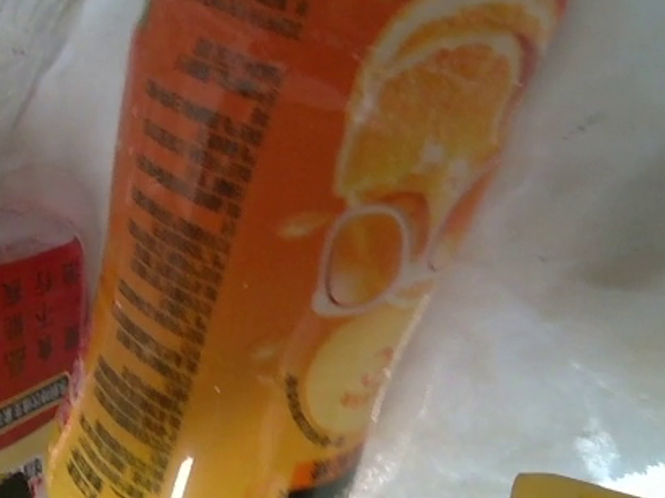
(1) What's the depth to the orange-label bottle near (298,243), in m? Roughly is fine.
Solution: Maybe 0.08 m.
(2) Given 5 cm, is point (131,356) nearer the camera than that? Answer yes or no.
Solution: No
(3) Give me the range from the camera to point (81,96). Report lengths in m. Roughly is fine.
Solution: Its depth is about 0.16 m.
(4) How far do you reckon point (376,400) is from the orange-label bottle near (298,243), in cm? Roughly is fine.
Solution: Roughly 4 cm in a straight line.
